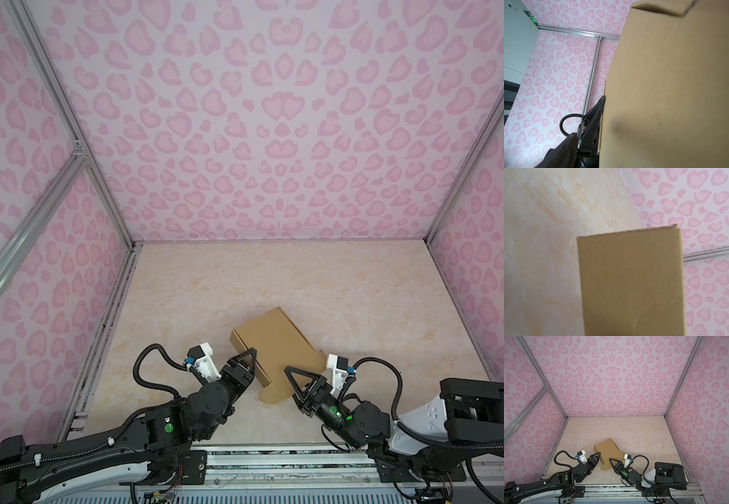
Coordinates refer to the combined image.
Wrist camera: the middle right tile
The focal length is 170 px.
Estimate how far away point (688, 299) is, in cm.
86.2
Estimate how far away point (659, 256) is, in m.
0.08
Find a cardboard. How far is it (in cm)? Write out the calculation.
Location: (630, 301)
Opposite edges: (584, 330), (685, 322)
Size in the image = √((685 - 584)² + (330 - 322)²) = 101 px
Real size ≈ 4.9 cm
Depth = focal length · real size / size in the image = 170 · 4.9 / 101 = 8.2 cm
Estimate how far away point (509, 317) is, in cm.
19.9
